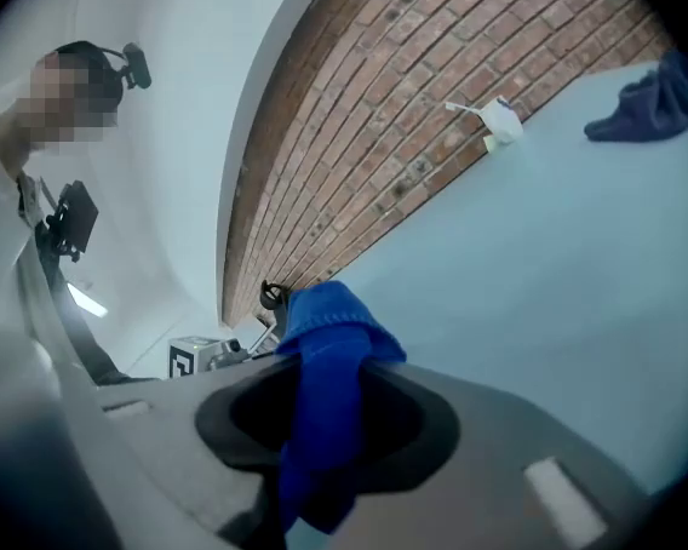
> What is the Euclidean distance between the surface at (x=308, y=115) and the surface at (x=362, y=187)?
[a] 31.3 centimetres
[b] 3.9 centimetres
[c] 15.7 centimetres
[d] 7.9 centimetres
[a]
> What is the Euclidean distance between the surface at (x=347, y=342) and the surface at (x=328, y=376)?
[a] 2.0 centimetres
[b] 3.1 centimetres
[a]
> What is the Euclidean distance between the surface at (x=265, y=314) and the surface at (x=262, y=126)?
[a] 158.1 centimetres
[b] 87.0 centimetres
[a]
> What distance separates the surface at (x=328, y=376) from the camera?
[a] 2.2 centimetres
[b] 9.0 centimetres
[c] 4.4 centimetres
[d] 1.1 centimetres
[b]
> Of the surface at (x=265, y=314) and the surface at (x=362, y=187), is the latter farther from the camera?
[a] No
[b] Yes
[a]
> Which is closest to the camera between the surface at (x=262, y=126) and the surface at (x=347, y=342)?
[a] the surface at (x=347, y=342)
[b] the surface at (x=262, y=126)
[a]
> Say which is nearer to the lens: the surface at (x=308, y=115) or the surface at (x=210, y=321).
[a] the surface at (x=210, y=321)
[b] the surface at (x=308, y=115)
[b]
